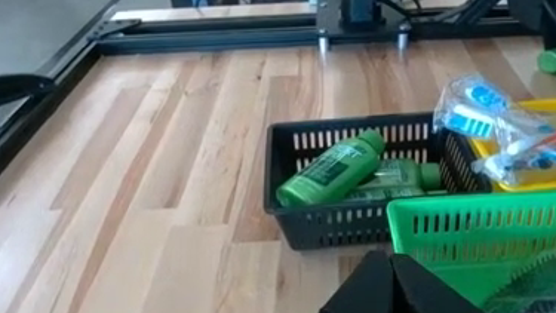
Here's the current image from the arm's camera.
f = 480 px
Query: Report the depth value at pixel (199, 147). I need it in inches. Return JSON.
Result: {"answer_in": 19.6}
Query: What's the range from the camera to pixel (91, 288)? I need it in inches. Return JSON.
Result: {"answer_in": 14.1}
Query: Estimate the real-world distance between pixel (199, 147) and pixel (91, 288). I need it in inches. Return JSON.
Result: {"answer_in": 7.2}
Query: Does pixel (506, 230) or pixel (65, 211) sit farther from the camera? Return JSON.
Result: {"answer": "pixel (65, 211)"}
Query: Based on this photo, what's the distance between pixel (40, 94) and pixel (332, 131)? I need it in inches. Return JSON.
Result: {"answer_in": 14.3}
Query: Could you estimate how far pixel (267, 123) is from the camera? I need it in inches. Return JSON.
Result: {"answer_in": 20.6}
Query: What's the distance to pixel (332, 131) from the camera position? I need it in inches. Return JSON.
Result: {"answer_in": 16.0}
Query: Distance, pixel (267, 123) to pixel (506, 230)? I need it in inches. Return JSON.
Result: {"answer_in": 11.1}
